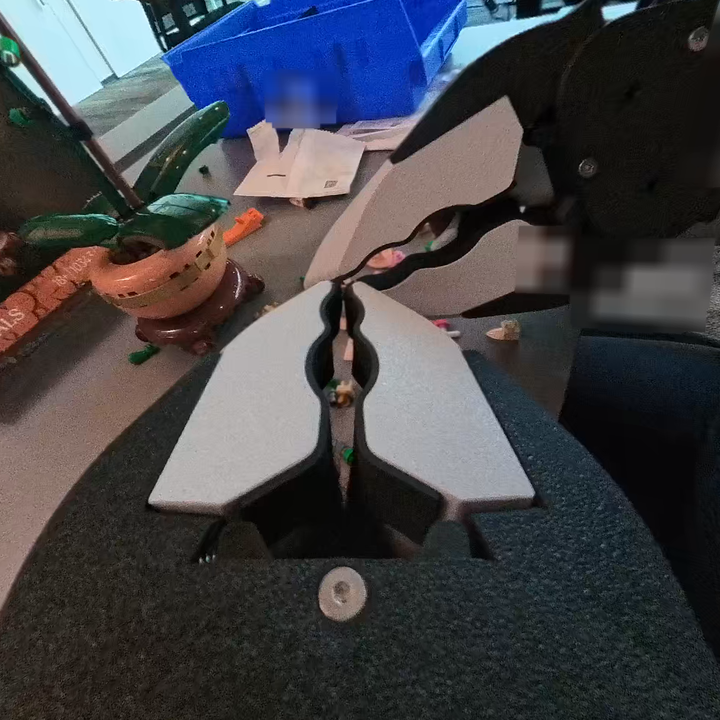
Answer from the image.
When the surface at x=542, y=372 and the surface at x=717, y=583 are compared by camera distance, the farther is the surface at x=717, y=583.
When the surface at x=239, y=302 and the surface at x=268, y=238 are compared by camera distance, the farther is the surface at x=268, y=238.
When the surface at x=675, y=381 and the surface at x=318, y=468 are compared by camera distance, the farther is the surface at x=675, y=381.
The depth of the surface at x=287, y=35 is 34 cm.
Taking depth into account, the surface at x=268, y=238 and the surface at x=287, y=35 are 21 cm apart.
